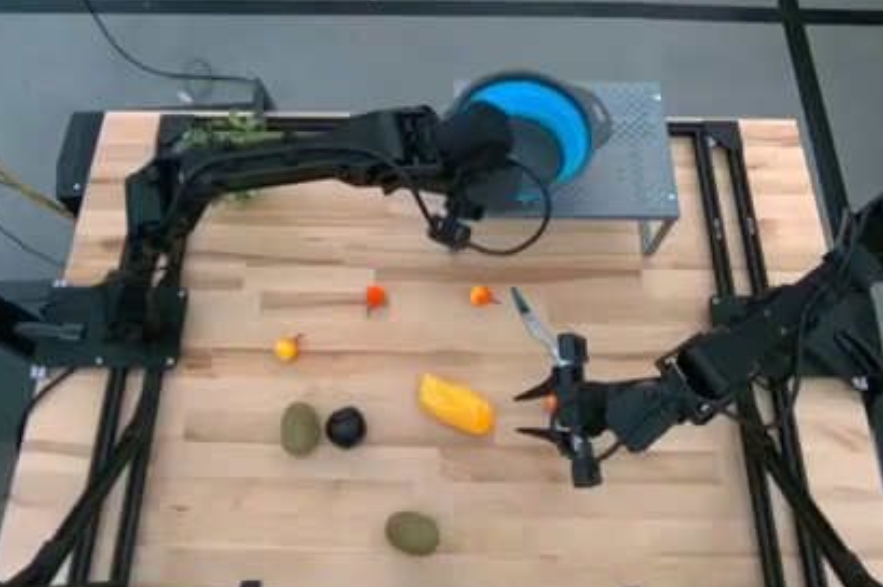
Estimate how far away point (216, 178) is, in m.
0.68
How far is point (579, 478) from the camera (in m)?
0.79
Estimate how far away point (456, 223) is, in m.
0.86
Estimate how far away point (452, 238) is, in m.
0.86
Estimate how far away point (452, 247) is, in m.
0.86
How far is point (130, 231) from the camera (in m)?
0.71
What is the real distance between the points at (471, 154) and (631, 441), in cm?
34.1
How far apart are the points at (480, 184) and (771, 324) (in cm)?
34.7
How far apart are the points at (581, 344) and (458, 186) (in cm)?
25.4
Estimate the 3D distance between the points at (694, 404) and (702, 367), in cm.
4.1
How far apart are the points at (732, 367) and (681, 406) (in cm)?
6.9
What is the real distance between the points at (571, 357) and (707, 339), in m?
0.16
